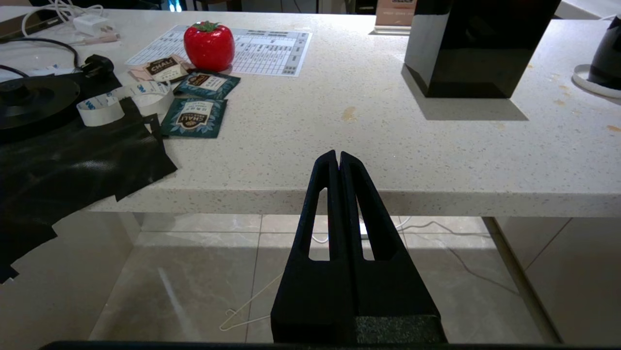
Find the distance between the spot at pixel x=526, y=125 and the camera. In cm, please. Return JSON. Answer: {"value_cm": 43.2}
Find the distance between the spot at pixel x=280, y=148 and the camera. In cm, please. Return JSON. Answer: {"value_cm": 37.9}
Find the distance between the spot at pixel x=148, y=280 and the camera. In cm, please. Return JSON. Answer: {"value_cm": 120.0}
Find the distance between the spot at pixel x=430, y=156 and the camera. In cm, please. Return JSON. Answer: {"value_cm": 37.7}
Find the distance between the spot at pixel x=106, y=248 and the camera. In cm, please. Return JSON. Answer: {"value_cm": 114.1}
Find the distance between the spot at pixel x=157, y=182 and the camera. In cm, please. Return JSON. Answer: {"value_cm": 33.5}
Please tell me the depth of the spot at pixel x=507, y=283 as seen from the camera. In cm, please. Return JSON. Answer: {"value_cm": 120.6}
